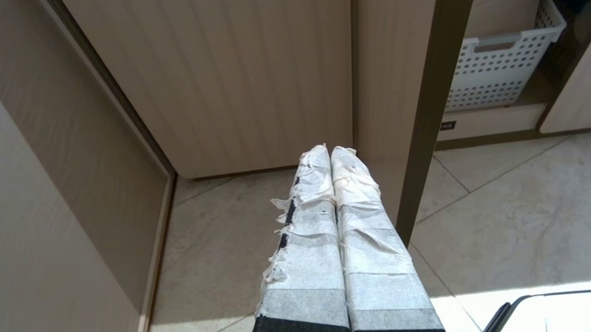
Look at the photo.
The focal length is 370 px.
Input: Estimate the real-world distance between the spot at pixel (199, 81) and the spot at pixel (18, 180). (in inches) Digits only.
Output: 12.6
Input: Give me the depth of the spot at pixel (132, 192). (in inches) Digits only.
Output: 29.9
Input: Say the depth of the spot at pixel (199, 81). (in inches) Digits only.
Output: 26.3
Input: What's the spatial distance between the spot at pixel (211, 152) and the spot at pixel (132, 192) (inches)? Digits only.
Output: 7.2
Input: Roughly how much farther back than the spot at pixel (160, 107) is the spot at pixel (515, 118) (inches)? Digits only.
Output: 4.9
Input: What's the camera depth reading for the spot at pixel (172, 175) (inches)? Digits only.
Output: 37.7
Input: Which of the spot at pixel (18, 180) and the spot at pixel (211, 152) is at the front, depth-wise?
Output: spot at pixel (18, 180)
